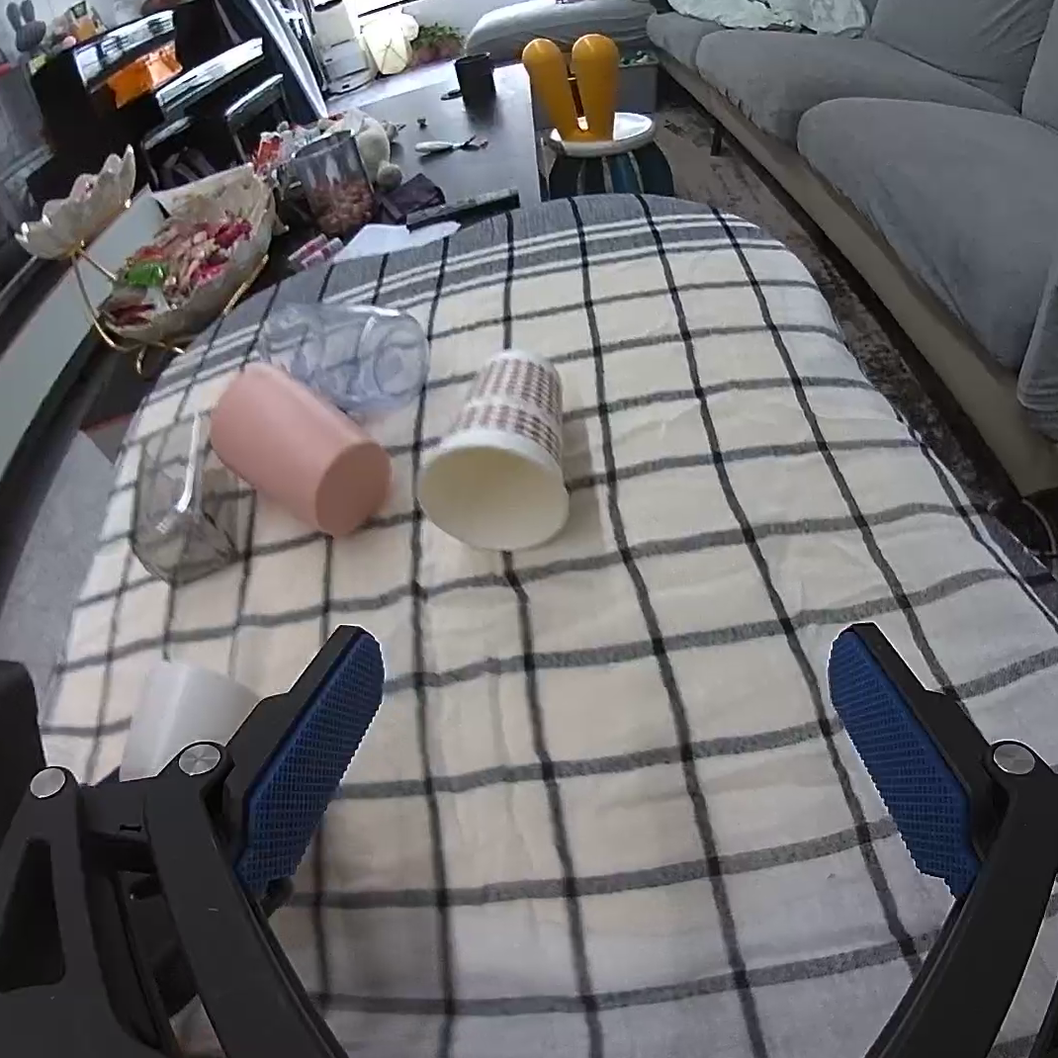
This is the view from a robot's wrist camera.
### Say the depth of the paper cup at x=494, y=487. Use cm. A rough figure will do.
Depth: 28 cm.

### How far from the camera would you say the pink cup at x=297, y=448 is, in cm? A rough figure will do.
Maybe 30 cm.

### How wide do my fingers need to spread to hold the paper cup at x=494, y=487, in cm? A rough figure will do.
About 6 cm, judging by the image.

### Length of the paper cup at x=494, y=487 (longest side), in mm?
Roughly 96 mm.

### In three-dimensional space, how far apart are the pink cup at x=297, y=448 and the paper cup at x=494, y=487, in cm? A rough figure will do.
I'd say 12 cm.

